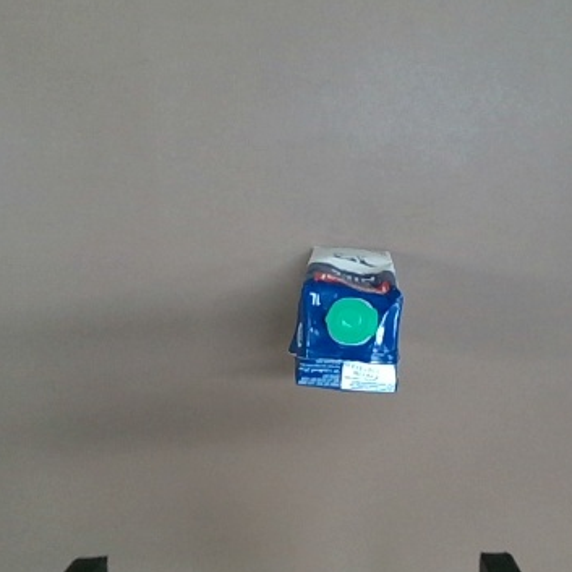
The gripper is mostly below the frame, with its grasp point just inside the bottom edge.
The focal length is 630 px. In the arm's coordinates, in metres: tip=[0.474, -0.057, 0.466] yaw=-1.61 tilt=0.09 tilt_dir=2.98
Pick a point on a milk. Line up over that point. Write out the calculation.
Milk: at (349, 344)
Spot straight below the gripper: (320, 342)
Offset right in the image ≈ 0.020 m
Offset up in the image ≈ -0.001 m
Image right, in the arm's axes = (cos(yaw), sin(yaw)) = (cos(-1.61), sin(-1.61)) = (-0.039, -0.999)
Image up, in the arm's axes = (-sin(yaw), cos(yaw)) = (0.999, -0.039)
Move = offset right × image right + offset up × image up = 0.020 × (-0.039, -0.999) + (-0.001) × (0.999, -0.039) = (-0.002, -0.020) m
Target = tip + move = (0.474, -0.057) + (-0.002, -0.020) = (0.472, -0.077) m
Distance to move = √((-0.002)² + (-0.020)²) = 0.02010 m
Lined up to begin with (within 0.02 m)? 0.02010 ≥ 0.02, so no
